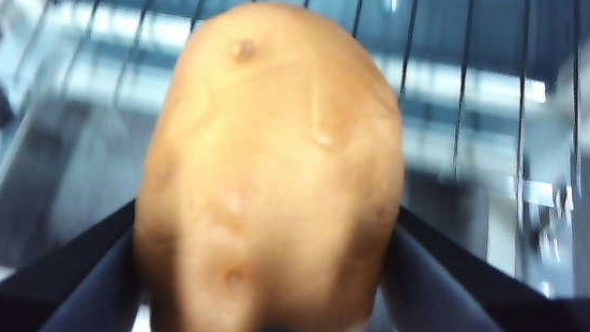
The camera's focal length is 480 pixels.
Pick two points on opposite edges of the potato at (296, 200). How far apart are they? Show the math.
Physical span ≈ 5.1 cm
Edge pixels: (146, 168), (394, 221)
Span in the image = sqrt((394 - 146)^2 + (221 - 168)^2) = 254 px
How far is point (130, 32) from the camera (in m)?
0.25
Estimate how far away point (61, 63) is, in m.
0.29
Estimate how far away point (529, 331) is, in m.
0.07
